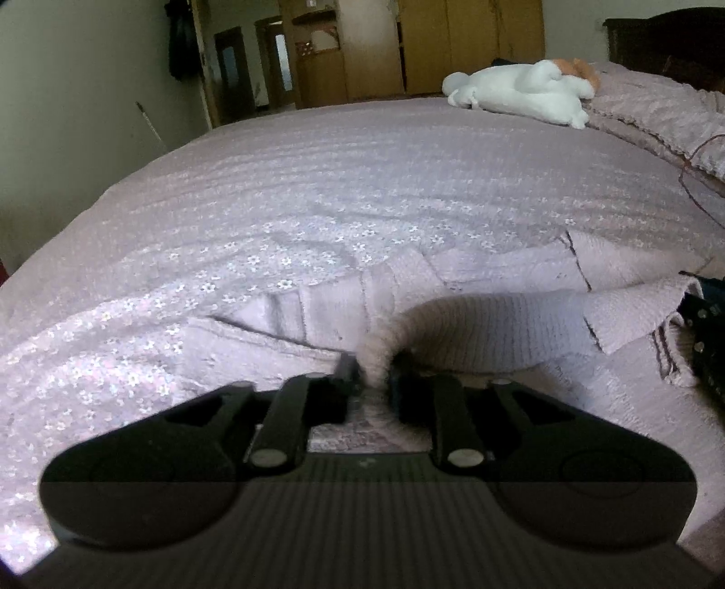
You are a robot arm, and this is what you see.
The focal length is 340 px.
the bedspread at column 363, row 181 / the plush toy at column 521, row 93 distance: 690 millimetres.
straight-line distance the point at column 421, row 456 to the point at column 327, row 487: 21 millimetres.
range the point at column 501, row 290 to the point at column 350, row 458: 196 millimetres.
